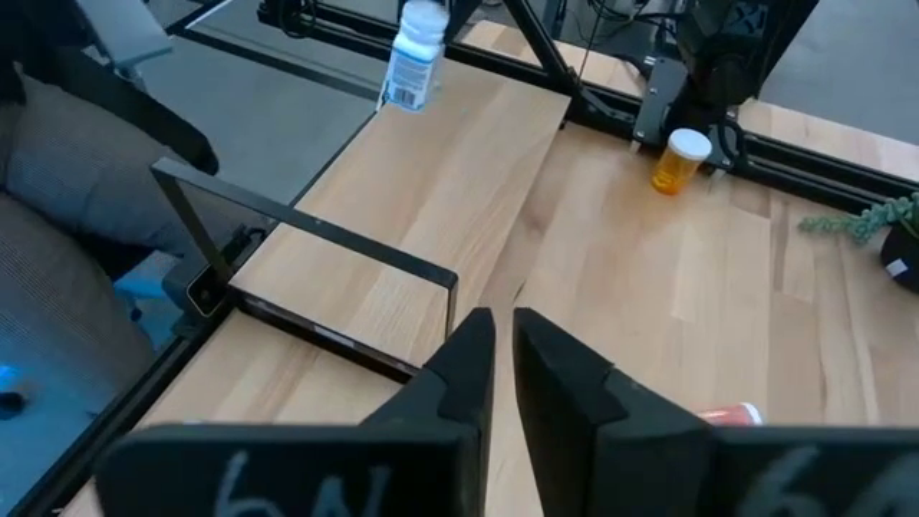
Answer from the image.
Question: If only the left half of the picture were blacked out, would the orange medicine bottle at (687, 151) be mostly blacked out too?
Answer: no

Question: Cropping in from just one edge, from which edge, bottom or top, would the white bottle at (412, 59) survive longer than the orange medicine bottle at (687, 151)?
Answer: bottom

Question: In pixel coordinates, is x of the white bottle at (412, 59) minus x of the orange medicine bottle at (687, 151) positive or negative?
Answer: negative

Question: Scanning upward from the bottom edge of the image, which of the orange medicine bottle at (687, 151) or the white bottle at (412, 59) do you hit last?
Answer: the white bottle

